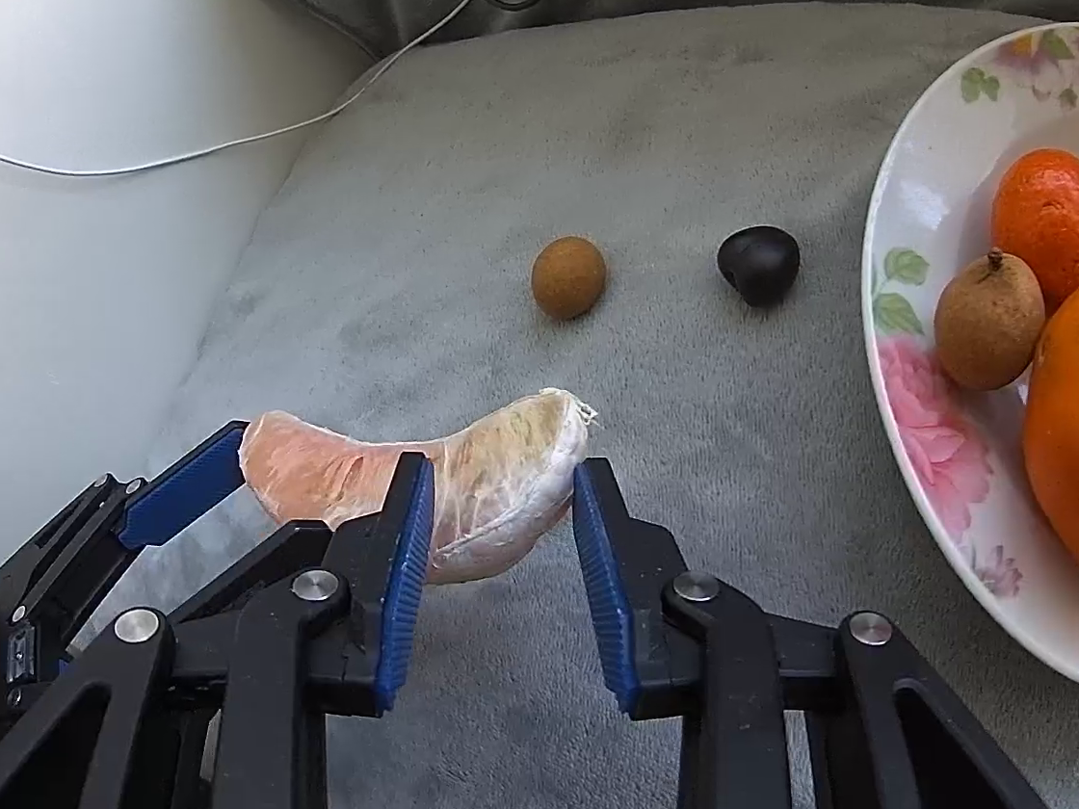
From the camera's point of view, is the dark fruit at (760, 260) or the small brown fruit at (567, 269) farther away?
The small brown fruit
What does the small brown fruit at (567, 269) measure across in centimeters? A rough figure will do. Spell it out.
Three centimetres
